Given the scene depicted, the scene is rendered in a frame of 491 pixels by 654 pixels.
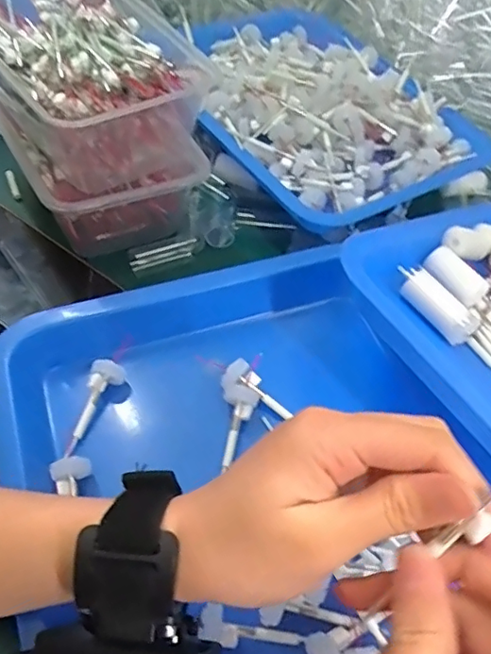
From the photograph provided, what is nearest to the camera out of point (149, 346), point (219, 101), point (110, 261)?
point (149, 346)

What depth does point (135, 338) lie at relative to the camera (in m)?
0.36

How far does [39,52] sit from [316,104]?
0.742 feet

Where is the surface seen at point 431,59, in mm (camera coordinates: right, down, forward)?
(200, -285, 625)

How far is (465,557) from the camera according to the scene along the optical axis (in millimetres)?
176

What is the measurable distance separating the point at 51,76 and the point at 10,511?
27.1 cm

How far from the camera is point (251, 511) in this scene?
0.18m

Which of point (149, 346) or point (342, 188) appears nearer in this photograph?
point (149, 346)

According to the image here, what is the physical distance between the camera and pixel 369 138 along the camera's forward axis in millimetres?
503

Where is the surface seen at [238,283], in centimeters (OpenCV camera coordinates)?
(-0.5, -2.8, 37.0)

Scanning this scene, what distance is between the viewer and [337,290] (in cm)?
38.9

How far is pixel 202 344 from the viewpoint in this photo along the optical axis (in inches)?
14.94

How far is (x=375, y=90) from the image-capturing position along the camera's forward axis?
49.3cm

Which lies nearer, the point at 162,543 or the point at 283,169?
the point at 162,543

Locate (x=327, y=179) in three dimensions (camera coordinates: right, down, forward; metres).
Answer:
(0.064, -0.115, 0.451)

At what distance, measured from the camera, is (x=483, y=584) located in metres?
0.17

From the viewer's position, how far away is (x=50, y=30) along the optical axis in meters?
0.38

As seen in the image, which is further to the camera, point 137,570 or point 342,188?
point 342,188

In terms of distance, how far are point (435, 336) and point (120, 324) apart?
19.6cm

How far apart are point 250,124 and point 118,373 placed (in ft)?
0.84

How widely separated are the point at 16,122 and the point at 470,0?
0.52 m

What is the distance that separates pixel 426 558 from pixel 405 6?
0.64m

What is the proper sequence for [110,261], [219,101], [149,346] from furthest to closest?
[219,101] → [110,261] → [149,346]
